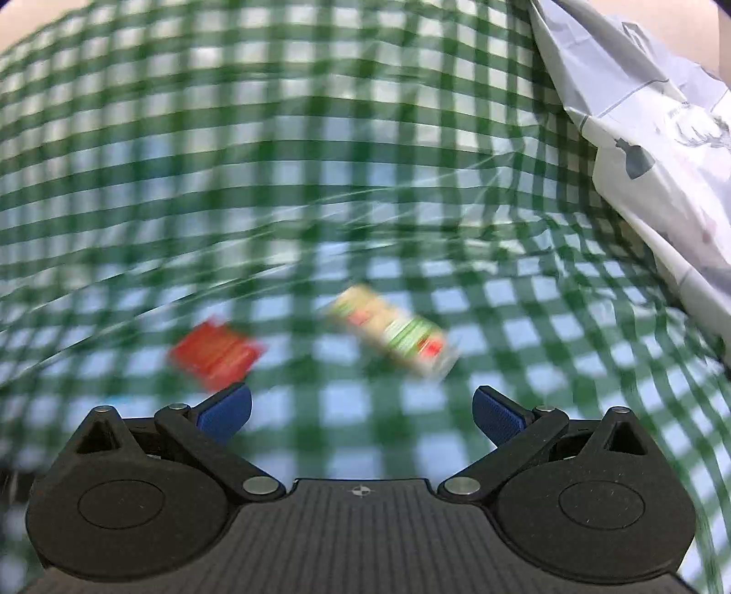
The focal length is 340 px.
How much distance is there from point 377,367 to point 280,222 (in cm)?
22.9

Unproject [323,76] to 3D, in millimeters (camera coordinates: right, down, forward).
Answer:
(-50, -292, 362)

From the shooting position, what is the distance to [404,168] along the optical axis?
16.76 inches

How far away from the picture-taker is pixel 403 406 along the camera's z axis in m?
0.25

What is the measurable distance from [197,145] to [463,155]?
357 millimetres

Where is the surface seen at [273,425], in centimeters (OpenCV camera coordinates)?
(-6.5, 8.7, 23.3)

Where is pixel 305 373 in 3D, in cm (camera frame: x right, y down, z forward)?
(-4.6, 5.4, 27.0)

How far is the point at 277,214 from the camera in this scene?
40.7cm

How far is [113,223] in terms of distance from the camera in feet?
1.18

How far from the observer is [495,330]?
31.4 cm

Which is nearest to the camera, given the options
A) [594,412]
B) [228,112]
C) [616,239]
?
[594,412]

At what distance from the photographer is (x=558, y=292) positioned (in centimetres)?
35.6

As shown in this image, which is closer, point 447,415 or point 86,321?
point 447,415

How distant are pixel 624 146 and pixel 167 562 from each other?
576mm

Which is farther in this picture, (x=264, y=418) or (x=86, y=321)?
(x=86, y=321)

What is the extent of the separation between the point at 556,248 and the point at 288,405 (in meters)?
0.41

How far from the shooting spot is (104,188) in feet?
1.14

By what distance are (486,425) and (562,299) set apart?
0.986 ft

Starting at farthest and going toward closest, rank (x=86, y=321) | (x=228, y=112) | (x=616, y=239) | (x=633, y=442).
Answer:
(x=616, y=239) → (x=228, y=112) → (x=86, y=321) → (x=633, y=442)

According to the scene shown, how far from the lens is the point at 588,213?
491mm

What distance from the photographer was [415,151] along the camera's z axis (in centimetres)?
42.0

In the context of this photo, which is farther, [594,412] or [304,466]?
[594,412]

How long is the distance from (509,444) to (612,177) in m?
0.53
